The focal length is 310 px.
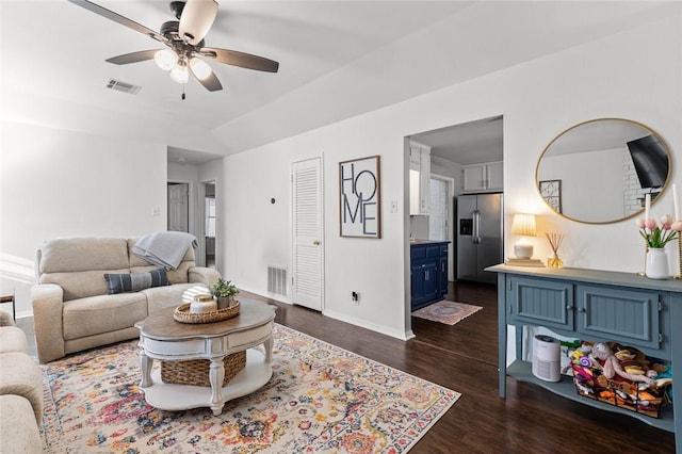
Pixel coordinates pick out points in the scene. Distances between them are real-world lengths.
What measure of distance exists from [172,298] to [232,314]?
1539 millimetres

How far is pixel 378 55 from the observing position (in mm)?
2740

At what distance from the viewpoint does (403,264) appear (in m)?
3.29

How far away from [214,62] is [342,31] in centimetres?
132

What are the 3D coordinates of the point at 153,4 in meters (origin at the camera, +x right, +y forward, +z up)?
(-1.26, 2.10, 1.50)

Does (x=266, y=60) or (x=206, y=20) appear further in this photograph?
(x=266, y=60)

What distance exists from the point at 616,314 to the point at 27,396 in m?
2.99

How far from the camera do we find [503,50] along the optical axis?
2.37 m

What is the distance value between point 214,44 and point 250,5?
661mm

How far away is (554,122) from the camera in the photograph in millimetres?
2295

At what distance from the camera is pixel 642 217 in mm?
1956

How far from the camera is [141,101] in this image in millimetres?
3867

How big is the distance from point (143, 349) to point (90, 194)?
3497 mm

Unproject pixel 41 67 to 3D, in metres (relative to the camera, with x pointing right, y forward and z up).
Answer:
(-2.86, 2.96, 1.52)

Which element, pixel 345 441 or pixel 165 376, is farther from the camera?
pixel 165 376

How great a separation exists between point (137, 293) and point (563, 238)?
390 cm

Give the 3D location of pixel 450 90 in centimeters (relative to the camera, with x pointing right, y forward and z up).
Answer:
(101, 287, 127)

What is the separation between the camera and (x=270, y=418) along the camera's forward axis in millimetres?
1924

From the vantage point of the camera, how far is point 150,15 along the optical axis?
2.21 meters

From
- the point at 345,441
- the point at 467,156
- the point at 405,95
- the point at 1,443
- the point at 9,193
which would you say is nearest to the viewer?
the point at 1,443

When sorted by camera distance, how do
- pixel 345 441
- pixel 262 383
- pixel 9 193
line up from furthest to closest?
1. pixel 9 193
2. pixel 262 383
3. pixel 345 441

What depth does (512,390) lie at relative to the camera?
2.25 meters

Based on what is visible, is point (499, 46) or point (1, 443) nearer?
point (1, 443)
